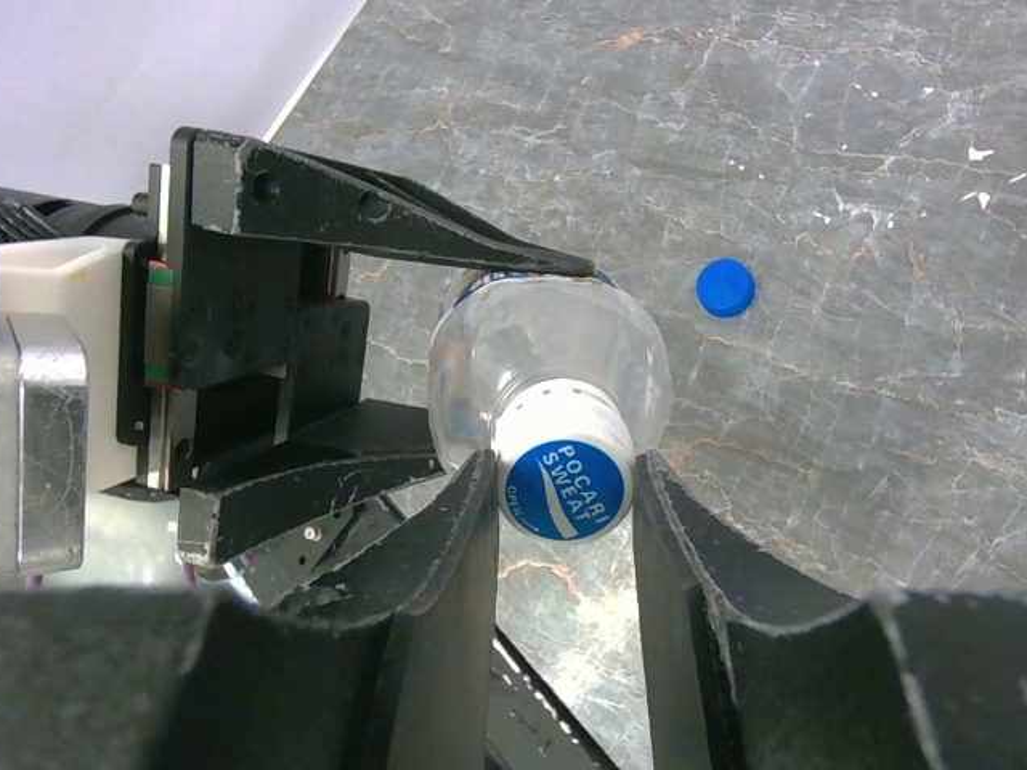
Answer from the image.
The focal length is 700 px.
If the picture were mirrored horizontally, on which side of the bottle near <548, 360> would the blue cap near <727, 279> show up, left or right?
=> left
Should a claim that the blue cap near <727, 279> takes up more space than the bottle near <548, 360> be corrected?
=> yes
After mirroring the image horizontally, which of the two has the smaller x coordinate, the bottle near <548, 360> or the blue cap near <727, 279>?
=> the blue cap
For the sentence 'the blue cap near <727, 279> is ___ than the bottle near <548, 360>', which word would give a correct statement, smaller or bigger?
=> smaller
